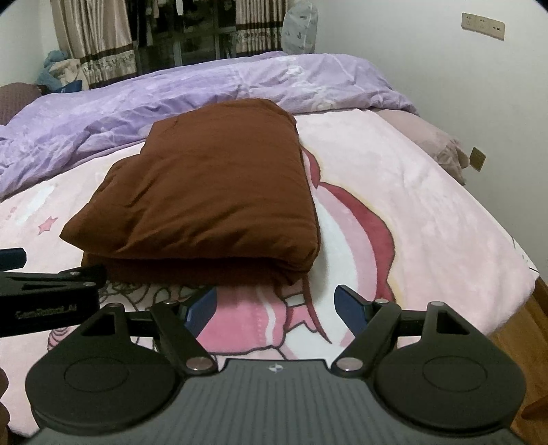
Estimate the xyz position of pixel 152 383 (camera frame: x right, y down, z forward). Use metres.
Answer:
(-0.028, 0.034, 0.046)

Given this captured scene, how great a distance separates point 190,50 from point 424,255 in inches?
149.56

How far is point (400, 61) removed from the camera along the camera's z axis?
3.874ft

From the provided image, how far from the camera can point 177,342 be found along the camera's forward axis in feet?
0.216

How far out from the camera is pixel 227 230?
0.674 ft

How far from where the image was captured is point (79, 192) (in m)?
0.412

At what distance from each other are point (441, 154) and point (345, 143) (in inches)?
12.10

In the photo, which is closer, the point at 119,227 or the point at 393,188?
the point at 119,227

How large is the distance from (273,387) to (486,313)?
30.4 centimetres

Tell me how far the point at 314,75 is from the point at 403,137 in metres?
0.407

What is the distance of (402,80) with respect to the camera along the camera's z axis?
48.69 inches

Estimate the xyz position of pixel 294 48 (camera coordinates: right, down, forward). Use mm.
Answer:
(163, -1829, 2112)

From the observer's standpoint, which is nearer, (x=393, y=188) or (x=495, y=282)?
(x=495, y=282)

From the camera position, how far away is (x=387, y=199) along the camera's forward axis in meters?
0.358

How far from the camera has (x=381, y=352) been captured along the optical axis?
0.065 meters

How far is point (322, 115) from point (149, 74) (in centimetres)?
155.3

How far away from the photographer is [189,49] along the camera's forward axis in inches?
108.01

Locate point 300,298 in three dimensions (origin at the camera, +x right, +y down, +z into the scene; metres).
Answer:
(0.022, 0.066, 0.247)

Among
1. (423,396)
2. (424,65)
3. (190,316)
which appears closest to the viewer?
(423,396)

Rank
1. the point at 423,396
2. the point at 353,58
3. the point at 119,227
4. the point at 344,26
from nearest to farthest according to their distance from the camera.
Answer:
the point at 423,396 < the point at 119,227 < the point at 353,58 < the point at 344,26

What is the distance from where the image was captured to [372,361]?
0.058m

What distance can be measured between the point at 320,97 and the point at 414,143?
278mm

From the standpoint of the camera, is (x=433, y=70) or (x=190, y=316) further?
(x=433, y=70)
